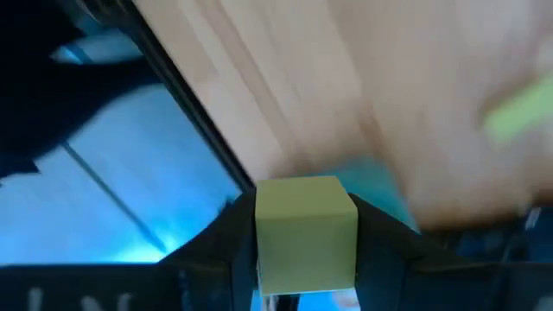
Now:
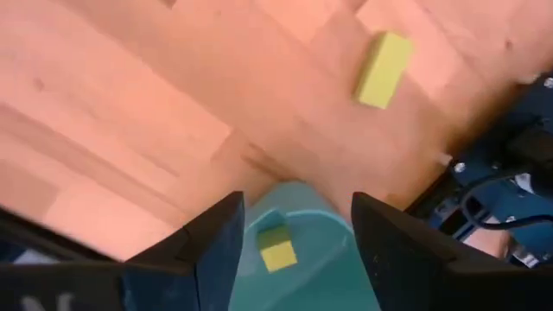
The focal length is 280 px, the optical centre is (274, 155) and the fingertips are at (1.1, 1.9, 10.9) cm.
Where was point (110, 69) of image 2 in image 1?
out of view
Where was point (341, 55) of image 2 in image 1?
[493, 84]
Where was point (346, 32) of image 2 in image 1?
[510, 68]
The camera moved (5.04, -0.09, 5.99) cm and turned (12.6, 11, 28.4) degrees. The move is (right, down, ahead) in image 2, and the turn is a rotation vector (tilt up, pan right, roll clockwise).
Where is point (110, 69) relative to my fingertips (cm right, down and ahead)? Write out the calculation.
In image 1: out of view, so can't triangulate
Estimated depth ≈ 22.5 cm
Right of the camera ≈ -13.3 cm
Down from the camera ≈ -7.0 cm
From the fingertips = (right, down, depth) − fingertips = (-13.3, -7.0, 22.5) − (1.1, 1.9, 10.9) = (-14.4, -8.9, 11.6) cm
Between the fingers? no
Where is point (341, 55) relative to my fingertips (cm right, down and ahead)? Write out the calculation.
In image 1: (493, 84)
Lens distortion: small
Without the rotation = (493, 84) rotated by (-12.6, -11, -28.4) degrees = (374, 81)
Parallax in x = 374 − 341 = 33 px
Pixels from centre = 374 − 274 = 100 px
Depth = (focal length × move right − pixels from centre × move ahead) ÷ parallax = (280 × 5.04 − 100 × 5.99) ÷ 33 = (1411.2 − 599) ÷ 33 = 812.2 ÷ 33 = 24.6 cm
Right of the camera = (x − centre x) × depth ÷ focal length = (341 − 274) × 24.6 ÷ 280 = 5.9 cm
Down from the camera = (y − centre y) × depth ÷ focal length = (55 − 155) × 24.6 ÷ 280 = -8.8 cm
From the fingertips = (right, down, depth) − fingertips = (5.9, -8.8, 24.6) − (1.1, 1.9, 10.9) = (4.8, -10.7, 13.7) cm
Between the fingers? no
